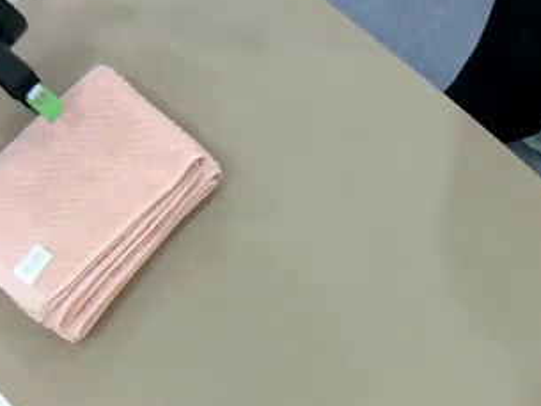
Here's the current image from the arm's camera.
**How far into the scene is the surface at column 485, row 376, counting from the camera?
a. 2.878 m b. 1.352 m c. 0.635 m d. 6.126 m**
c.

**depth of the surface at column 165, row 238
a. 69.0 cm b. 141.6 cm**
a.

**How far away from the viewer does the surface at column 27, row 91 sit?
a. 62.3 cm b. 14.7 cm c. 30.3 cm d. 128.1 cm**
a.

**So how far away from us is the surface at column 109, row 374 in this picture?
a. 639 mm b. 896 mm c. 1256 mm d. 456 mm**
a.

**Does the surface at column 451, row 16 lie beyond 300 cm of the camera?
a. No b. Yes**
a.

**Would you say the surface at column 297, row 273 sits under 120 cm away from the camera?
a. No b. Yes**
b.

